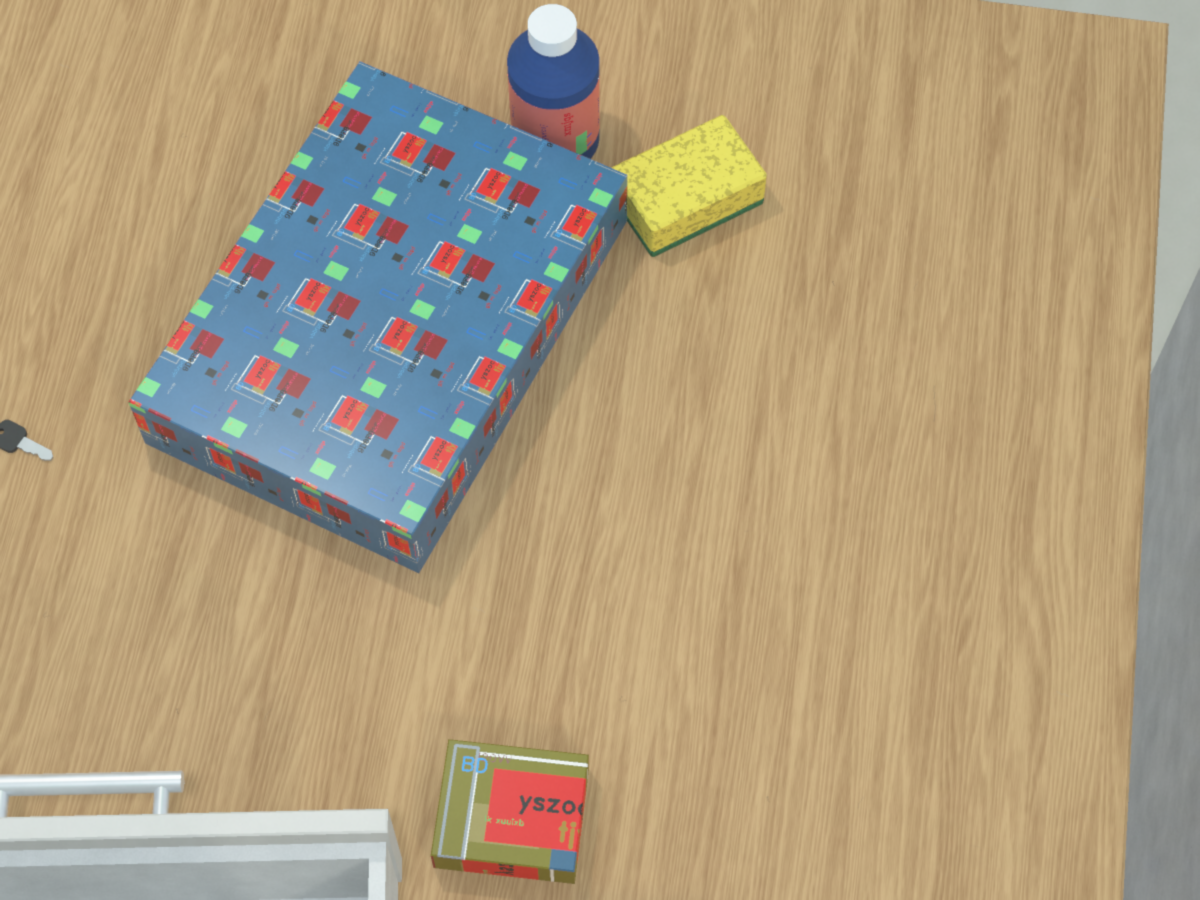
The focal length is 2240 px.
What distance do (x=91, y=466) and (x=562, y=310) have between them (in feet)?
1.005

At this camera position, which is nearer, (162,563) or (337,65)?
(162,563)

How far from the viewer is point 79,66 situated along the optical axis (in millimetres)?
1516

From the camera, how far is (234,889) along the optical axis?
1.131 m

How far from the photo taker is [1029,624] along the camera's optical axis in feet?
4.378

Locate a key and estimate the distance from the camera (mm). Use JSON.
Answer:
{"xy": [20, 441], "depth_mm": 1386}

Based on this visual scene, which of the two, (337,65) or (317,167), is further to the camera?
(337,65)

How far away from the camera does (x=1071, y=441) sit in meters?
1.389

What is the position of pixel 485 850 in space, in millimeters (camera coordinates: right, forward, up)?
(-64, 1246, -222)

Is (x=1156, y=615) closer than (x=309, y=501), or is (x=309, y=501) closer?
(x=309, y=501)

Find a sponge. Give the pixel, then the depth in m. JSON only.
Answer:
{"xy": [691, 185], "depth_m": 1.432}

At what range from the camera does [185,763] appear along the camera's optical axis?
51.03 inches

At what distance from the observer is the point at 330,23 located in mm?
1532

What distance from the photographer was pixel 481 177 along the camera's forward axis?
4.620 ft

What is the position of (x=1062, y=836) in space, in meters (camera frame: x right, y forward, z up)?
(0.263, 1.276, -0.220)

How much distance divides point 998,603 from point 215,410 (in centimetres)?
48.1

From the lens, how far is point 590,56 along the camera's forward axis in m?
1.406

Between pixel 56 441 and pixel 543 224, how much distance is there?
1.083 ft

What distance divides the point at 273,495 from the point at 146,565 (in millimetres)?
87
